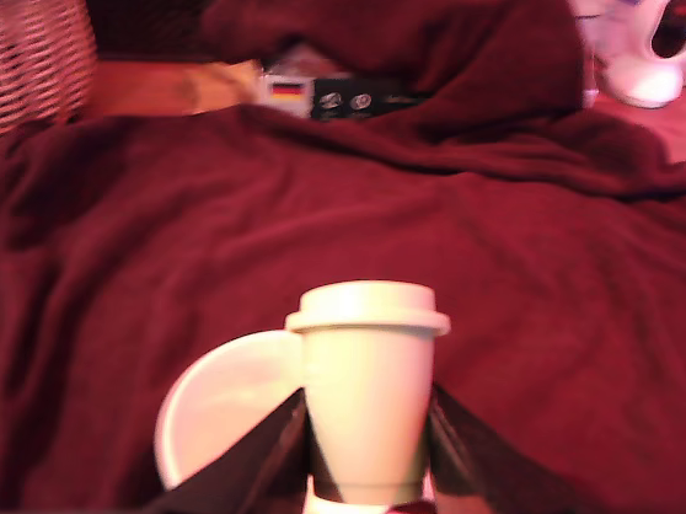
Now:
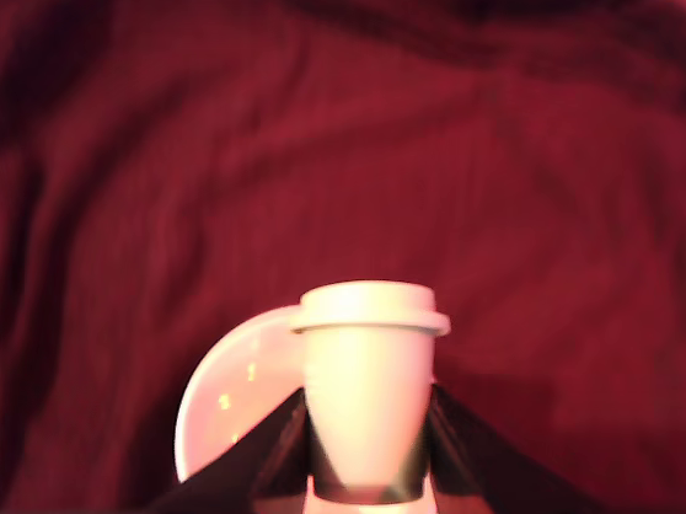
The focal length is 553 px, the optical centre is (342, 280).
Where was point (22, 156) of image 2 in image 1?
[44, 251]
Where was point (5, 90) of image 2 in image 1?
[34, 200]
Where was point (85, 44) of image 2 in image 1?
[104, 168]
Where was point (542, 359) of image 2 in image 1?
[515, 410]
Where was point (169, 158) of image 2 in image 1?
[170, 250]
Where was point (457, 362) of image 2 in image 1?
hidden
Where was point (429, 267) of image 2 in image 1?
hidden
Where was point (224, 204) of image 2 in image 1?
[217, 286]
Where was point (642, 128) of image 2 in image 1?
[591, 216]
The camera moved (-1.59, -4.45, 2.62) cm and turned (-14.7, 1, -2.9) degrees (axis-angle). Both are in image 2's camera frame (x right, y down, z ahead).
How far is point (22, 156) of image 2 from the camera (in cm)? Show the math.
Match in image 1: (44, 251)
Lens distortion: small
Corrected for the turn = (44, 251) rotated by (14.7, -1, 2.9) degrees = (21, 86)
Disparity in y = 86 − 156 = -70 px
Pixels from centre = 86 − 280 = -194 px
Depth = (focal length × move down − pixels from centre × move ahead) ÷ disparity = (553 × (-4.45) − (-194) × 2.62) ÷ (-70) = (-2460.85 − (-508.28)) ÷ (-70) = -1952.57 ÷ (-70) = 27.9 cm
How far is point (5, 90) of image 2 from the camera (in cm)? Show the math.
Match in image 1: (34, 200)
Lens distortion: small
Corrected for the turn = (34, 200) rotated by (14.7, -1, 2.9) degrees = (5, 27)
Disparity in y = 27 − 90 = -63 px
Pixels from centre = 27 − 280 = -253 px
Depth = (focal length × move down − pixels from centre × move ahead) ÷ disparity = (553 × (-4.45) − (-253) × 2.62) ÷ (-63) = (-2460.85 − (-662.86)) ÷ (-63) = -1797.99 ÷ (-63) = 28.5 cm
